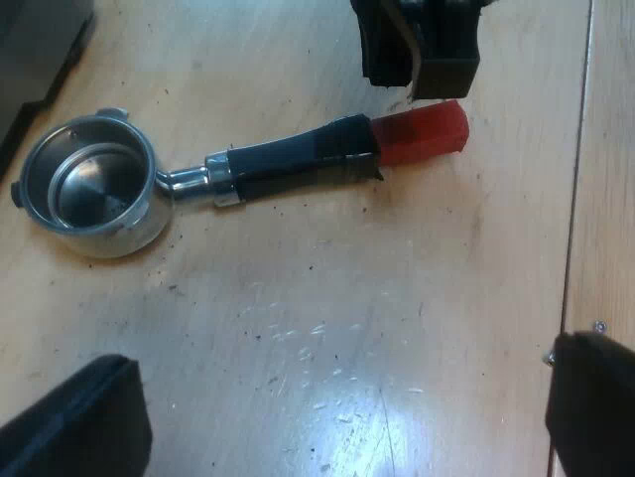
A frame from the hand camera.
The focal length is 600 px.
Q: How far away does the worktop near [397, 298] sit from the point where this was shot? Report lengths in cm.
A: 28.4 centimeters
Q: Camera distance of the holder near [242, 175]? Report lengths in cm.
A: 28.1 centimeters
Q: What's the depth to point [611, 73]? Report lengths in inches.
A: 13.4 inches
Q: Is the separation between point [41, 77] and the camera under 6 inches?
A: No
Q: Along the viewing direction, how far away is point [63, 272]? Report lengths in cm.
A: 28.4 centimeters
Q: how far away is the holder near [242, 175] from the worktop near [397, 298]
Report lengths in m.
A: 0.093 meters
